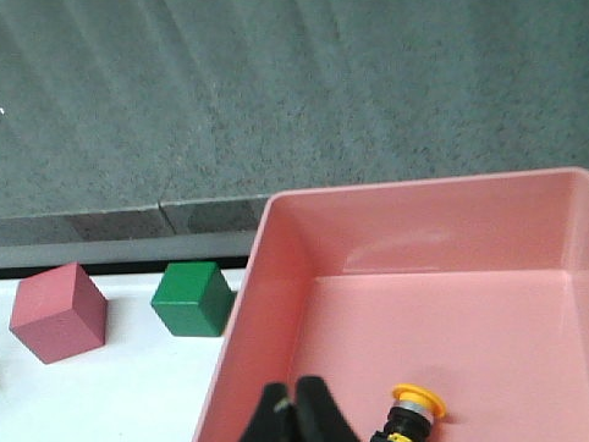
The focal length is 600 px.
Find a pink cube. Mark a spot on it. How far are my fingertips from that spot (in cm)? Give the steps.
Where the fingertips would meet: pixel (305, 426), depth ~ 11.7 cm
Pink cube: pixel (59, 311), depth ~ 52.5 cm
Ahead = object depth - fingertip depth = 52.5 - 11.7 = 40.8 cm
Right of the fingertips ~ -20.4 cm
Down from the fingertips ~ 1.2 cm
Straight-line distance = sqrt(ahead**2 + right**2 + down**2) = sqrt(40.8**2 + (-20.4)**2 + 1.2**2) = 45.6 cm
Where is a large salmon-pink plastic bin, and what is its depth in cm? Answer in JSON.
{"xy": [469, 288], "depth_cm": 49.4}
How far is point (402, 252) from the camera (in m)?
0.503
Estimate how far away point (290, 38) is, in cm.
69.3
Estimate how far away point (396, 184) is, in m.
0.456
